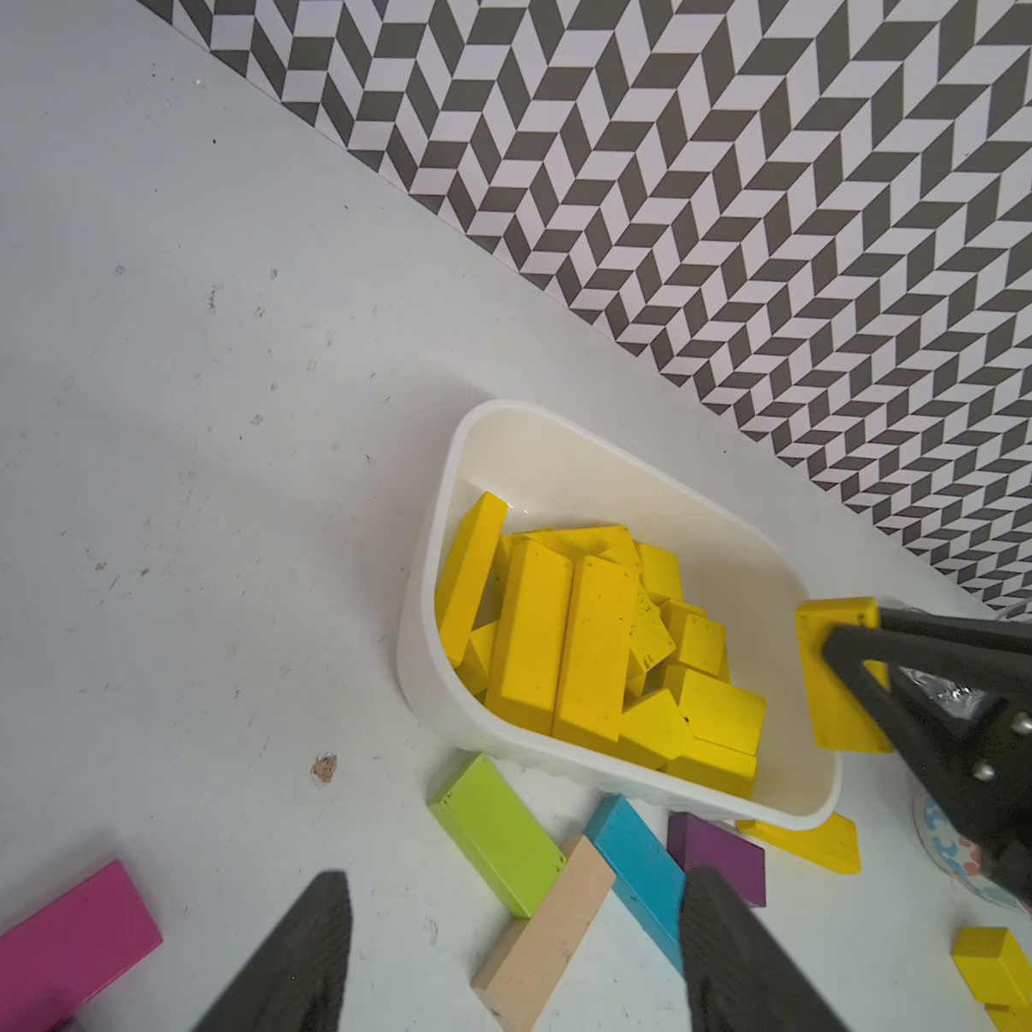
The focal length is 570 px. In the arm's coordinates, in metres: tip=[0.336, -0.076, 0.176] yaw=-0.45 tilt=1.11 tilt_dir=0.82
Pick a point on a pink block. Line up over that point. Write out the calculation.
Pink block: pixel (33, 946)
Spot straight below the gripper: (268, 908)
Error right in the picture ≈ -0.069 m
Error up in the picture ≈ -0.010 m
Picture right, in the arm's axes = (cos(yaw), sin(yaw)) = (cos(-0.45), sin(-0.45)) = (0.900, -0.435)
Picture up, in the arm's axes = (-sin(yaw), cos(yaw)) = (0.435, 0.900)
Move = error right × picture right + error up × picture up = -0.069 × (0.900, -0.435) + (-0.010) × (0.435, 0.900) = (-0.066, 0.021) m
Goal = tip + move = (0.336, -0.076) + (-0.066, 0.021) = (0.270, -0.055) m
Distance to move = √((-0.066)² + 0.021²) = 0.069 m
Lined up already (within 0.02 m)? 0.069 ≥ 0.02, so no
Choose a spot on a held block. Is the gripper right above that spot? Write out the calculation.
Held block: pixel (828, 709)
Spot straight below the gripper: (268, 908)
Error right in the picture ≈ 0.193 m
Error up in the picture ≈ 0.069 m
Picture right, in the arm's axes = (cos(yaw), sin(yaw)) = (cos(-0.45), sin(-0.45)) = (0.900, -0.435)
Picture up, in the arm's axes = (-sin(yaw), cos(yaw)) = (0.435, 0.900)
Move = error right × picture right + error up × picture up = 0.193 × (0.900, -0.435) + 0.069 × (0.435, 0.900) = (0.204, -0.022) m
Goal = tip + move = (0.336, -0.076) + (0.204, -0.022) = (0.540, -0.098) m
Distance to move = √(0.204² + (-0.022)²) = 0.205 m
Lined up (within 0.02 m)? 0.205 ≥ 0.02, so no
